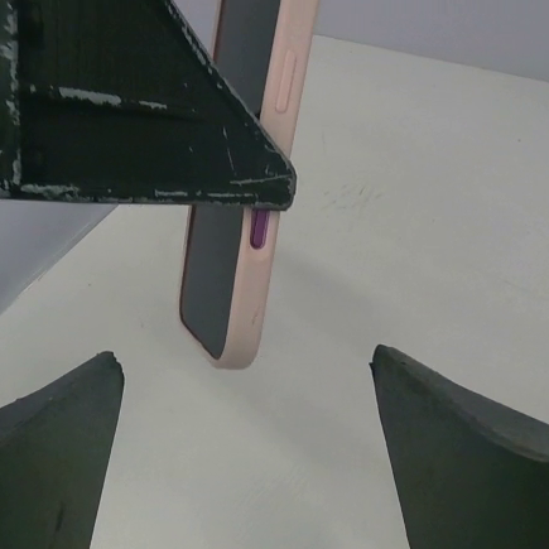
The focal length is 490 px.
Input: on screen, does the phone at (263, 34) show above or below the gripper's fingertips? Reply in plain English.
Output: The phone at (263, 34) appears above the gripper's fingertips in the image.
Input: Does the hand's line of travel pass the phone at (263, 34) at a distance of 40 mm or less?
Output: No.
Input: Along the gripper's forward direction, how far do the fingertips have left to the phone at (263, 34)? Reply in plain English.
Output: The forward offset of the phone at (263, 34) from the gripper's fingertips along the gripper's axis is 3.2 in.
